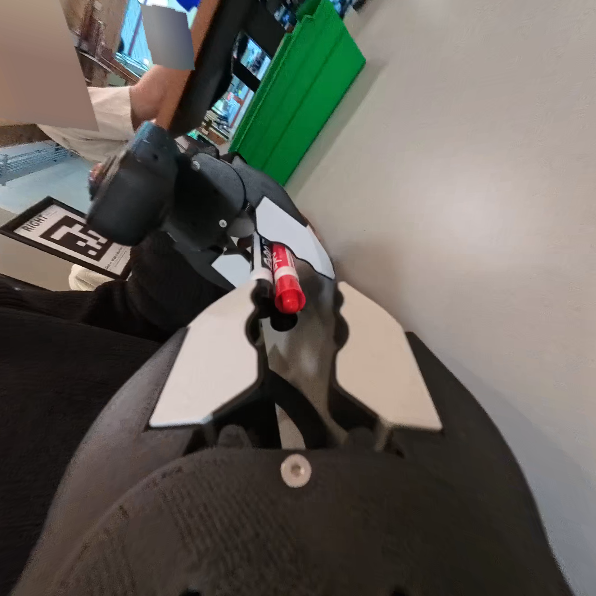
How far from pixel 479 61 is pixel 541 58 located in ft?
0.18

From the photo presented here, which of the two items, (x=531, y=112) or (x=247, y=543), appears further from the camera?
(x=531, y=112)

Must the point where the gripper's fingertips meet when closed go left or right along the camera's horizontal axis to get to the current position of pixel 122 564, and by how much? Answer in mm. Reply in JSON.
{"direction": "left", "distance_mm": 27}

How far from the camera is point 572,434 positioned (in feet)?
0.29

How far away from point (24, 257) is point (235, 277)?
414.9 centimetres

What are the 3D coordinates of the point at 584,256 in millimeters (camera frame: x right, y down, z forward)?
(117, -17, 102)

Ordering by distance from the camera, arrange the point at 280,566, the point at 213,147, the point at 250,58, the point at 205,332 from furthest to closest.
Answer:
the point at 250,58, the point at 213,147, the point at 205,332, the point at 280,566

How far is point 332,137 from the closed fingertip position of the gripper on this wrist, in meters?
0.33

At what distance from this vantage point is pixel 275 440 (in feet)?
0.97

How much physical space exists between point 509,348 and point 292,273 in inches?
4.77

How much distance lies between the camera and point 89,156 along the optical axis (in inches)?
36.53

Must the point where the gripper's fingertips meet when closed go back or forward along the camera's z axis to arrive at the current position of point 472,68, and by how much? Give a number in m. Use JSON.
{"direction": "forward", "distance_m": 0.047}

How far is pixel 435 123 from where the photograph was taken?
20.5 centimetres

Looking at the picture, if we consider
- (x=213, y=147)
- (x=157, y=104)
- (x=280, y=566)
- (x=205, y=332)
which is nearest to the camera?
(x=280, y=566)

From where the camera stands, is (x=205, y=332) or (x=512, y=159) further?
(x=512, y=159)

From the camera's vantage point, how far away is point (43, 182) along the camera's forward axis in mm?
3763

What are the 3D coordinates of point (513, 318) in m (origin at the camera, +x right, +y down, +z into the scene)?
(0.098, 0.009, 0.113)

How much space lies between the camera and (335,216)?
0.908 ft

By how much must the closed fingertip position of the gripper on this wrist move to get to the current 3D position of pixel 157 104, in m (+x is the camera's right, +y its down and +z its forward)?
(-0.444, -0.603, 0.643)

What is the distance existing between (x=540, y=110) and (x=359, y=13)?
593 millimetres

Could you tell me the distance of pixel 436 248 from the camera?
0.521ft

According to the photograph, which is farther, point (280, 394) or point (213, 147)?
point (280, 394)

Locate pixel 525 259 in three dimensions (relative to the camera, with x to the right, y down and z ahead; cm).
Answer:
(10.8, -1.8, 11.8)

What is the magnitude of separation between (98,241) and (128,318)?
2.303ft

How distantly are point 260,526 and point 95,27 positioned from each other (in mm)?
6656

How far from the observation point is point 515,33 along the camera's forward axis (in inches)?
6.81

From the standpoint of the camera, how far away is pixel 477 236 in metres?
0.14
